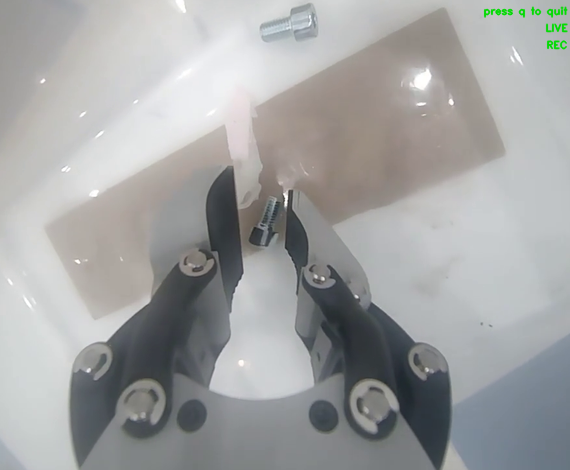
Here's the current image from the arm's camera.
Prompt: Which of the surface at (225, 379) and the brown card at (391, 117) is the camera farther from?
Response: The surface at (225, 379)

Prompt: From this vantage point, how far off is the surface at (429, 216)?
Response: 13 cm

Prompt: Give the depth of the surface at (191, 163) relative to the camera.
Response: 14 cm

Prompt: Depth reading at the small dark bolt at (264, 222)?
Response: 13 cm

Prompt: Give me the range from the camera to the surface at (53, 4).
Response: 13 cm

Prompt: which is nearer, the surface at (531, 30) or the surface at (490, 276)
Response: The surface at (531, 30)

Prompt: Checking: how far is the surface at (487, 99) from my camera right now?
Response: 12 cm

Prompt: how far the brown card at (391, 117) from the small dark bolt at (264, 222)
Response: 7 cm

